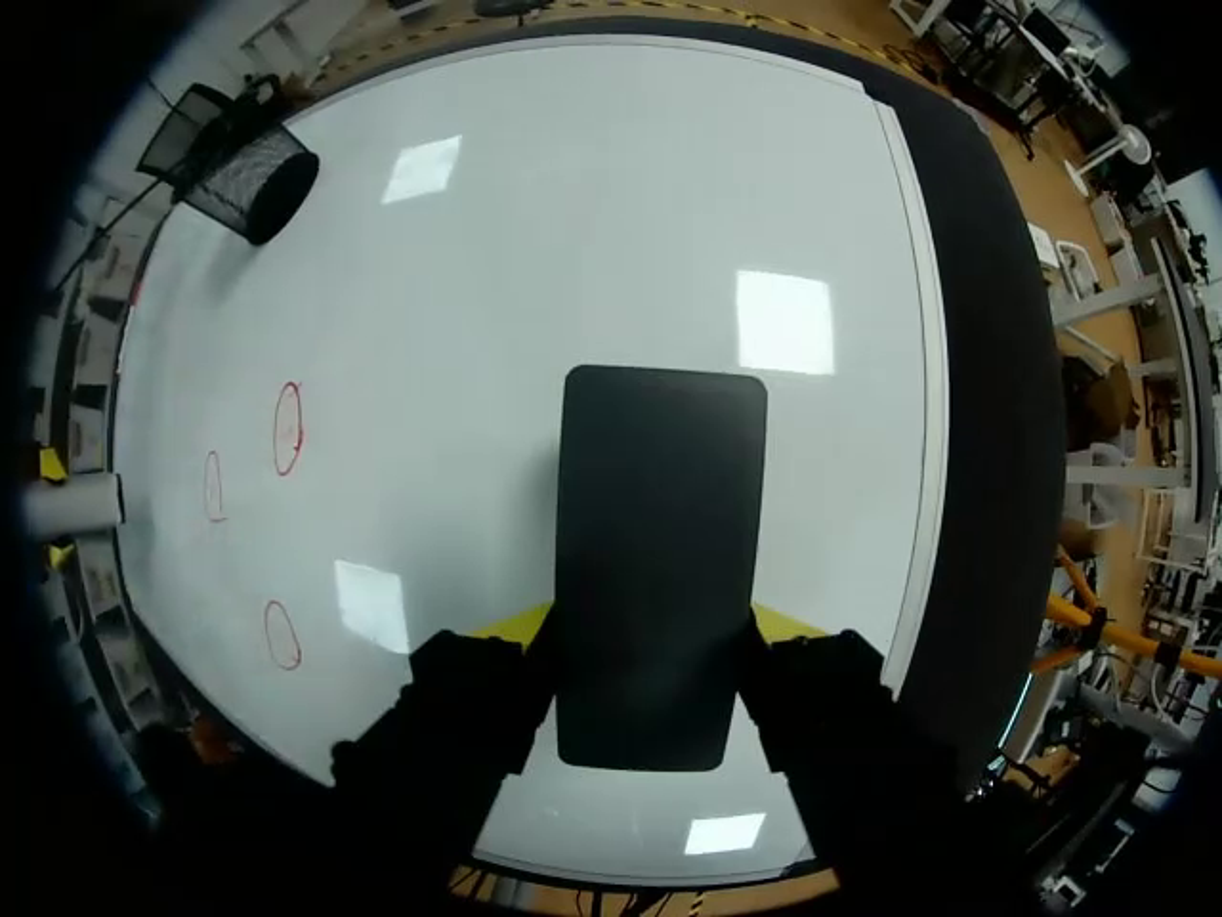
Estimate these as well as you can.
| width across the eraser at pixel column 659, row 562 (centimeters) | 5 |
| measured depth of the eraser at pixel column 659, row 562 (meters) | 0.09 |
